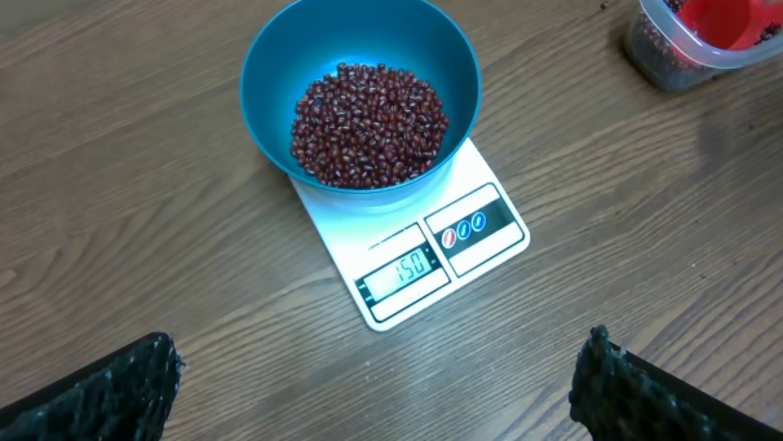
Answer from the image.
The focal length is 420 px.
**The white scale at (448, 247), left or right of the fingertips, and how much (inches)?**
2.1 inches to the right

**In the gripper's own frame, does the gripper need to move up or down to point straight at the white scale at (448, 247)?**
down

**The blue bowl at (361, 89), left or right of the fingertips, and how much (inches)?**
0.7 inches to the left

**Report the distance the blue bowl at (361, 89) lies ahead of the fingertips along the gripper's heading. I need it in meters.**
0.282 meters

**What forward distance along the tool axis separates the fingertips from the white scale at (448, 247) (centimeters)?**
22.2 centimeters

